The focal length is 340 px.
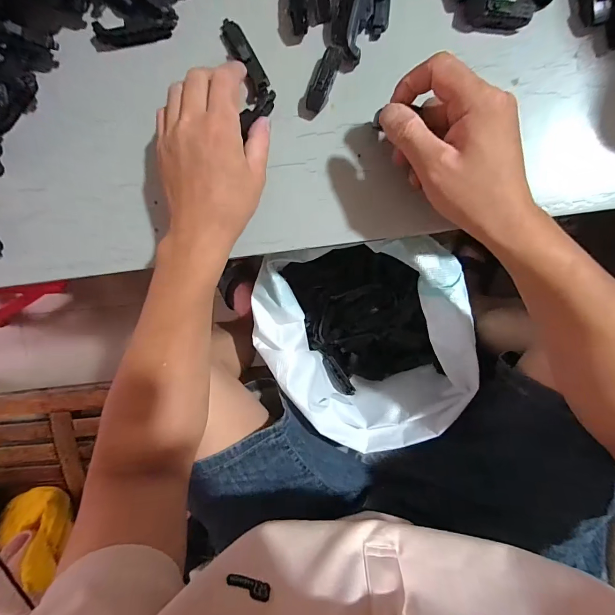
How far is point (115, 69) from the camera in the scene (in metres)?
0.334

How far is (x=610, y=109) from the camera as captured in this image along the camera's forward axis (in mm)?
284

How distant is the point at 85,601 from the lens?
0.672ft

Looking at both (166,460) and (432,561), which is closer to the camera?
(432,561)

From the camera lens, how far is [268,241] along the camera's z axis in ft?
1.107

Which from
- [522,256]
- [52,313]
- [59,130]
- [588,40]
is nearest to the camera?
[522,256]

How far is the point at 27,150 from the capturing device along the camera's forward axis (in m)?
0.355

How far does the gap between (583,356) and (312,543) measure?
259mm

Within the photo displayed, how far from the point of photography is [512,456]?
1.297 feet

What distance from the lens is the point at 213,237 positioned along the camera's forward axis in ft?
0.900

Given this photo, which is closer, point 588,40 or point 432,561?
point 432,561

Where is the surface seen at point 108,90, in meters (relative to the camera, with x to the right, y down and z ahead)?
(-0.200, -0.218, 0.342)

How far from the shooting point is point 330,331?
1.688 ft

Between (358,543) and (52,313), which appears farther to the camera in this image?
(52,313)

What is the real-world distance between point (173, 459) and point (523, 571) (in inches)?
11.52

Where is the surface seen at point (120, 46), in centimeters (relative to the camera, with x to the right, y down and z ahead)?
(-17.9, -25.0, 32.6)

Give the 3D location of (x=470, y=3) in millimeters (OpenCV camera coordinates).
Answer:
(134, -251, 280)

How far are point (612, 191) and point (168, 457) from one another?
46.0 cm

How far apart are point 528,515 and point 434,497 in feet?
0.342

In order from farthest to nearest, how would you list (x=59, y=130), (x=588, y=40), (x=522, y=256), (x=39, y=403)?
(x=39, y=403) → (x=59, y=130) → (x=588, y=40) → (x=522, y=256)

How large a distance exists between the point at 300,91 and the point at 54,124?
0.842 ft

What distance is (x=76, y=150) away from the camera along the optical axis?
14.02 inches

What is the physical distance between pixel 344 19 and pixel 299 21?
39mm
